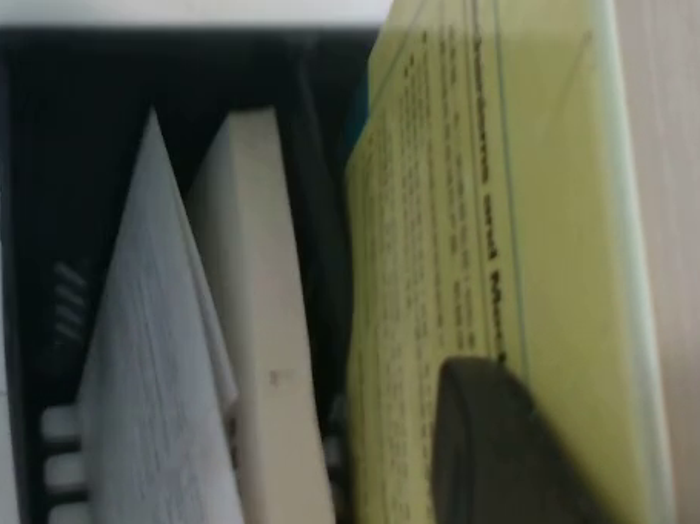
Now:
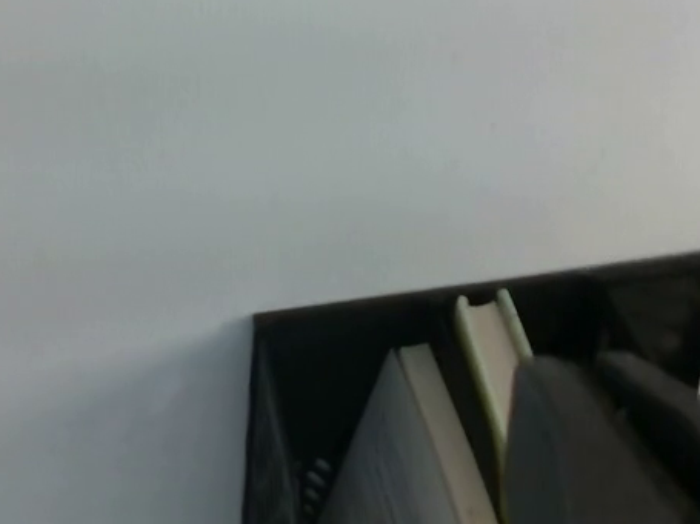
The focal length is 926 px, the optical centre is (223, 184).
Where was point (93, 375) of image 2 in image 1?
out of view
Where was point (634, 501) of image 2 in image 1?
on the gripper
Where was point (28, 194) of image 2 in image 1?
out of view
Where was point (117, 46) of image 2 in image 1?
out of view
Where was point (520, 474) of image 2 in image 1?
on the gripper
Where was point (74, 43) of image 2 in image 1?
out of view
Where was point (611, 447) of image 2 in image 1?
on the gripper
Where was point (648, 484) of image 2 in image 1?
on the gripper
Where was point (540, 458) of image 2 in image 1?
on the gripper
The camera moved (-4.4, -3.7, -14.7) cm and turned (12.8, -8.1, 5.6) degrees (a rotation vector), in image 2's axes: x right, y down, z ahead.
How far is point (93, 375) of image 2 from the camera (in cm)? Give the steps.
Same point in image 1: out of view, so can't triangulate
Estimated depth ≈ 40.9 cm
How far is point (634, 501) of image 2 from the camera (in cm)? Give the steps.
Same point in image 1: it moves with the camera, so can't triangulate
Estimated depth ≈ 7.7 cm
